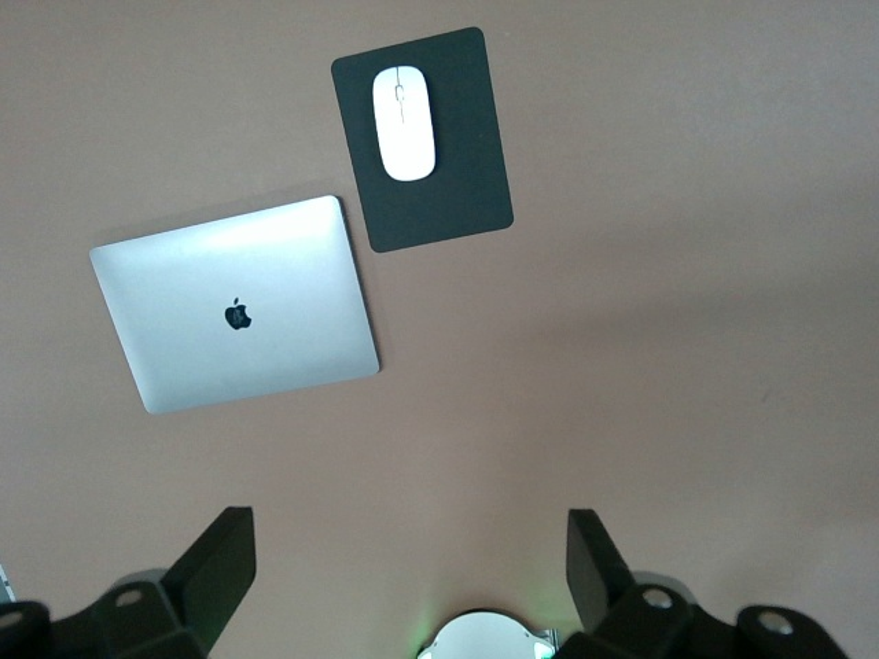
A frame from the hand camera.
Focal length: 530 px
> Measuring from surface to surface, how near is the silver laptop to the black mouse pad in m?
0.021
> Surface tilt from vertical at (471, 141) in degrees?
89
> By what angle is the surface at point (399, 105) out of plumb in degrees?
89
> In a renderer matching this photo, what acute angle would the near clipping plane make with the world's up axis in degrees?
76
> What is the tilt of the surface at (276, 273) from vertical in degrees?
89
